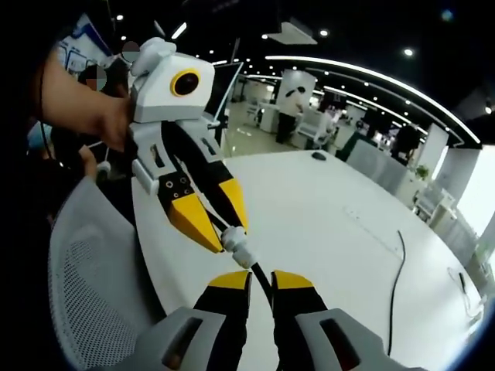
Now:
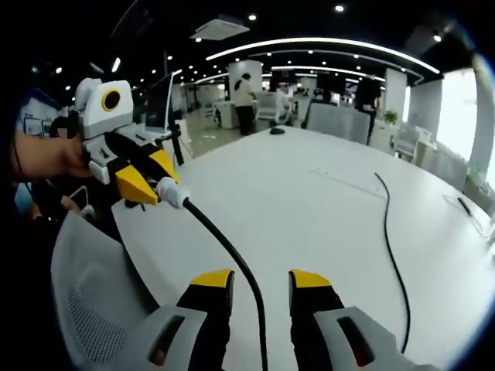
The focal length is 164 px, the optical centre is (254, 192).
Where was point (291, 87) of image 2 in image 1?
[338, 112]
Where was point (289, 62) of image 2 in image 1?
[343, 87]
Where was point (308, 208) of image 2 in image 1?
[336, 252]
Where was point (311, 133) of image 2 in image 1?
[349, 168]
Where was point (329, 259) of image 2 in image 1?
[341, 308]
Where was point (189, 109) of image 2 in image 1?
[233, 99]
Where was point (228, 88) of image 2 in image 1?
[277, 92]
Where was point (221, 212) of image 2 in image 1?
[253, 230]
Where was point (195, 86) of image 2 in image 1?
[245, 80]
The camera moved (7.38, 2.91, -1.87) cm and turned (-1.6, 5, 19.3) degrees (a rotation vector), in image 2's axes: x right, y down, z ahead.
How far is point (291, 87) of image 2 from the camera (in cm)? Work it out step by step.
Match in image 1: (338, 112)
Lens distortion: too large to triangulate
Estimated depth: about 298.7 cm
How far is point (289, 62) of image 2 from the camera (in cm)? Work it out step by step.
Match in image 1: (343, 87)
Lens distortion: too large to triangulate
Estimated depth: about 439.2 cm
